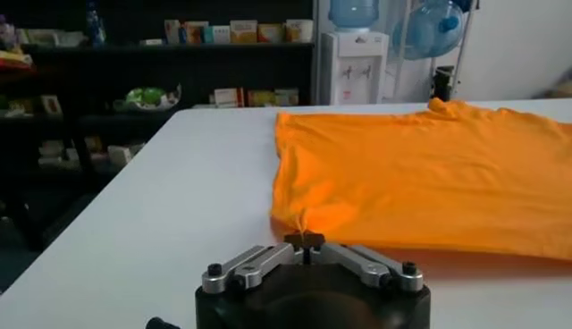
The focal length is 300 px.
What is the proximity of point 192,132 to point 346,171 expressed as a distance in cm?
31.1

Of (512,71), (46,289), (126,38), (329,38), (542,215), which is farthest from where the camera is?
(512,71)

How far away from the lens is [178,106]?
181.6 centimetres

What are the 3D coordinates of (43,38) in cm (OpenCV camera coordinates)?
(-136.2, -72.9, 163.8)

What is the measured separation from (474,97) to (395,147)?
1986 millimetres

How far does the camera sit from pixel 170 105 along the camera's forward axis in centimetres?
172.7

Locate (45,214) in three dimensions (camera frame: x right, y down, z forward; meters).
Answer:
(-1.262, 0.235, 1.528)

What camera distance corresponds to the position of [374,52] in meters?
1.496

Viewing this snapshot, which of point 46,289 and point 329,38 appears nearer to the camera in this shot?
point 46,289

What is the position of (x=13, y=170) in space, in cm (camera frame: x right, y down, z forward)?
(-175.9, 0.7, 188.7)

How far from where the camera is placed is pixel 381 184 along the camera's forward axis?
1.260ft

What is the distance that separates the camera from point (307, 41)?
1561mm

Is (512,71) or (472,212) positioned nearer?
(472,212)

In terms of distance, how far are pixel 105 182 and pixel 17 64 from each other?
78.9 centimetres

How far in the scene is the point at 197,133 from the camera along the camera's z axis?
1.834ft

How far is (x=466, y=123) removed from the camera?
1.808 feet

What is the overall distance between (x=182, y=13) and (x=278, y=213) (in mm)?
1757

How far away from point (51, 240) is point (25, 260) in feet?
0.430

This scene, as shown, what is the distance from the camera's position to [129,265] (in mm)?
272

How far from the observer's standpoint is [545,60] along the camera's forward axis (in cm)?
194.0

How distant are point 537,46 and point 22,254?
311.1 cm

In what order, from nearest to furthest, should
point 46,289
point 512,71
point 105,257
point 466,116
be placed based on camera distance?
1. point 46,289
2. point 105,257
3. point 466,116
4. point 512,71
